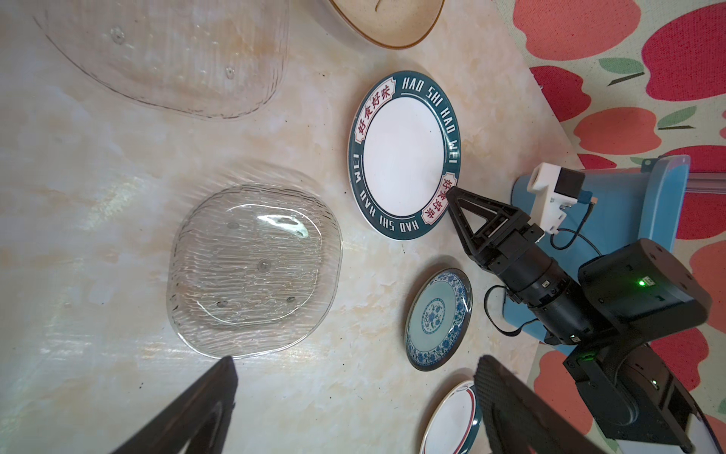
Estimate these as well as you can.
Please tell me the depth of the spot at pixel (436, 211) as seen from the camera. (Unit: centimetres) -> The z-distance from the camera to the spot at pixel (436, 211) is 34.6 cm.
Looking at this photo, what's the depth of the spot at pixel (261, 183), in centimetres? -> The spot at pixel (261, 183) sits 22.9 cm from the camera.
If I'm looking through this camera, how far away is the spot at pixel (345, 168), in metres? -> In this image, the depth of the spot at pixel (345, 168) is roughly 0.275 m.
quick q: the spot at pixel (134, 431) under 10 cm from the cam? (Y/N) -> N
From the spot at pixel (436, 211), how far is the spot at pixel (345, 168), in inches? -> The spot at pixel (436, 211) and the spot at pixel (345, 168) are 5.7 in apart.
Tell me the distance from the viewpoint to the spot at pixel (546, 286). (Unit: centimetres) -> The spot at pixel (546, 286) sits 27.7 cm from the camera.
